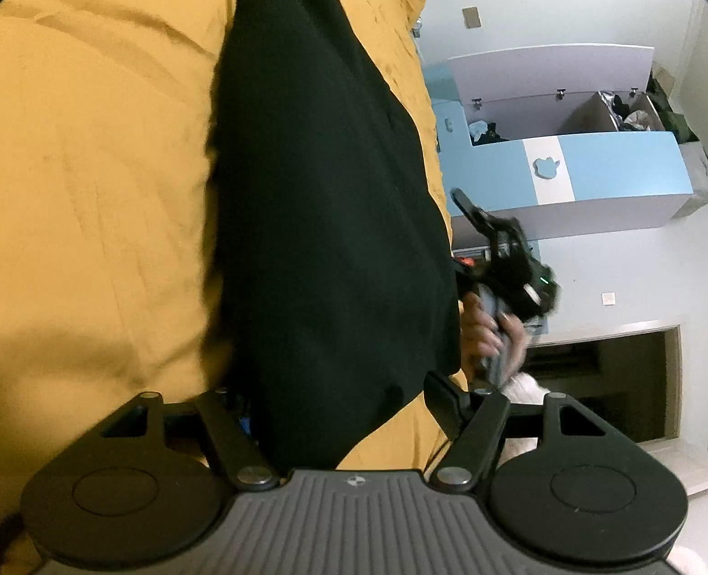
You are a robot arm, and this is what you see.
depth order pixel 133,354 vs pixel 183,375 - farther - Pixel 183,375
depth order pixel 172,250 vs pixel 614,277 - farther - Pixel 614,277
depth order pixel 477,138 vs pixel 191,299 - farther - Pixel 477,138
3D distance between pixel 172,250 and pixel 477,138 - 213 centimeters
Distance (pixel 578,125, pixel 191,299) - 271 centimeters
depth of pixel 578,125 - 187 centimeters
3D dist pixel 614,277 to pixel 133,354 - 250 centimeters
